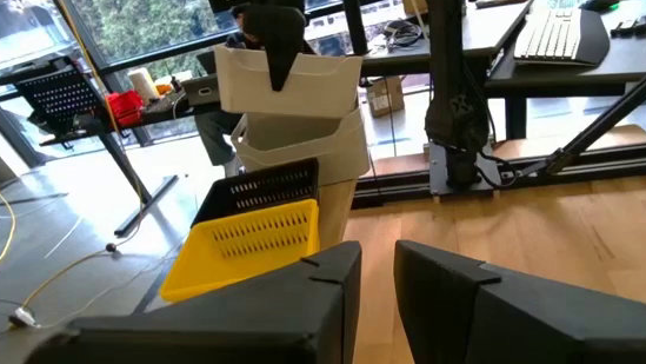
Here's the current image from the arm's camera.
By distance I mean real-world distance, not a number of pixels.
What's the as-the-crow-flies distance from the spot at pixel (134,28) to the spot at pixel (68,188)?
Somewhere around 1.80 m.
How far away does the spot at pixel (130,251) sit from the point where this was shot?
2.66 m, roughly.
Does the spot at pixel (422,101) fall at a range of less than 1 m from the camera?
No.
